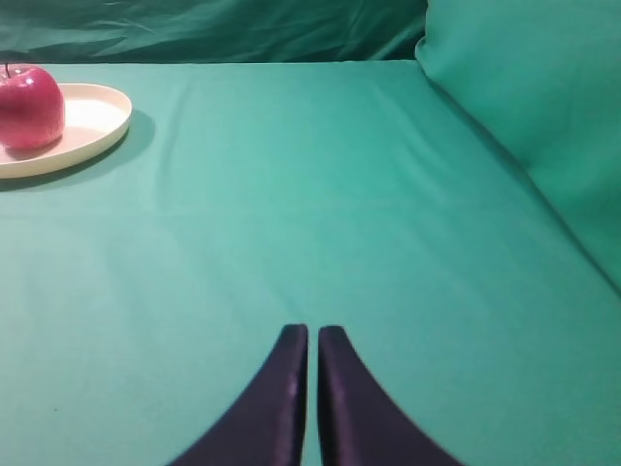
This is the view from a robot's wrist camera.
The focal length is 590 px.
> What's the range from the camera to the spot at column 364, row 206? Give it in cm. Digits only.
43.4
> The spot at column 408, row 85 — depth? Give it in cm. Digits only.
61.4
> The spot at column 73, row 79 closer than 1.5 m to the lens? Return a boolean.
true
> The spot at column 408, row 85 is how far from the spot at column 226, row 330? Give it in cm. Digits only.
38.7
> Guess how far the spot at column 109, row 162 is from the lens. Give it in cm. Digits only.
48.1
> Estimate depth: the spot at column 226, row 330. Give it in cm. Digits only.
33.2
